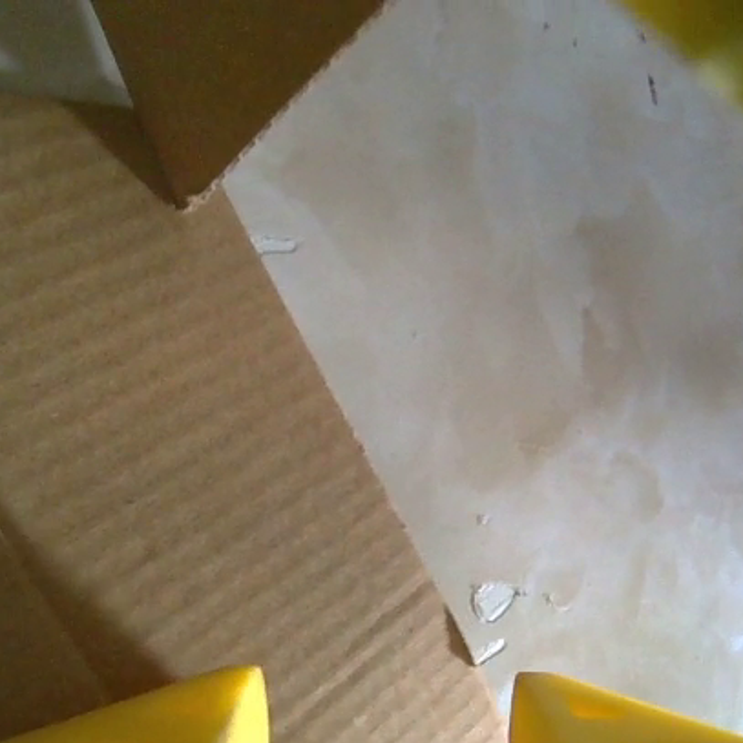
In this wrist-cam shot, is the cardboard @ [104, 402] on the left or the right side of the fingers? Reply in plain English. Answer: Left, as far as I can tell.
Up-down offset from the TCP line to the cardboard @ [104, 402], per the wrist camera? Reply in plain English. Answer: About 3.6 cm up.
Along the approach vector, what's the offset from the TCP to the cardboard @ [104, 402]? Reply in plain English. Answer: Approximately 1.6 cm.
